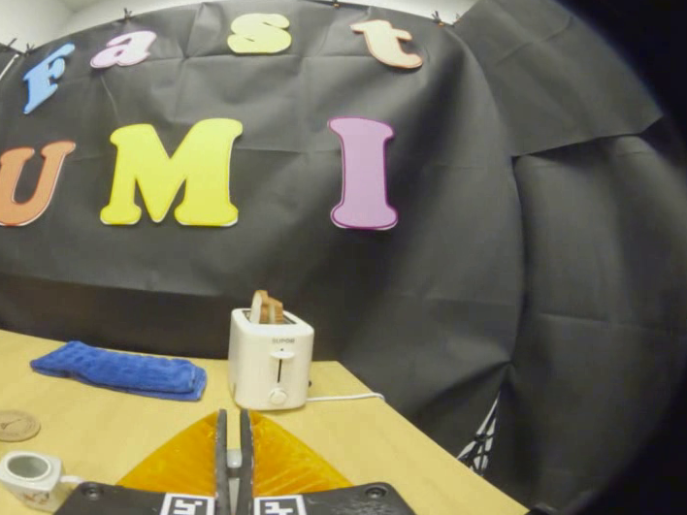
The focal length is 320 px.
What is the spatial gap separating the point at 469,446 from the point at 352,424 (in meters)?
0.558

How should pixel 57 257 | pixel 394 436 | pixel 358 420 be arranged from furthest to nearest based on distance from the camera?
1. pixel 57 257
2. pixel 358 420
3. pixel 394 436

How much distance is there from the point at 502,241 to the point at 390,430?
528 millimetres

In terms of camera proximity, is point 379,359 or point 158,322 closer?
point 158,322

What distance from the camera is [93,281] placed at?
21.83 inches

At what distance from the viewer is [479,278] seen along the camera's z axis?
0.684 metres

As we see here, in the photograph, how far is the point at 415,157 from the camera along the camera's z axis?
70.7 cm

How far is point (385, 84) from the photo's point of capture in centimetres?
72.6

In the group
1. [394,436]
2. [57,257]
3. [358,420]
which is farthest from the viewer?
[57,257]

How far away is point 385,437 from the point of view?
1.268ft

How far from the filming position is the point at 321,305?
70.5 centimetres

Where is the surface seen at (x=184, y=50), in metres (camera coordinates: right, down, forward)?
(-0.398, -0.732, 0.669)

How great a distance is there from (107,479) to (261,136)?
793mm

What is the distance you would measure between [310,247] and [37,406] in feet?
2.089

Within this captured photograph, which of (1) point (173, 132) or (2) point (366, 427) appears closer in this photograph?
(2) point (366, 427)

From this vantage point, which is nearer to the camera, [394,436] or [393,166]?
[394,436]

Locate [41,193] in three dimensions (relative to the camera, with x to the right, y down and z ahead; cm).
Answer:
(-77.6, -22.1, 52.9)

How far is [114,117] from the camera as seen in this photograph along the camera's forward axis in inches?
23.95

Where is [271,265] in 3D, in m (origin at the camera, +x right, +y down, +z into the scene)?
(-0.156, 0.019, 0.669)

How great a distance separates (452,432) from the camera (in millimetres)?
658

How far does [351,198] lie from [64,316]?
77.1 centimetres

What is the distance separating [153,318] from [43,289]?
32.9 cm

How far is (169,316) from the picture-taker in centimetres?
61.6
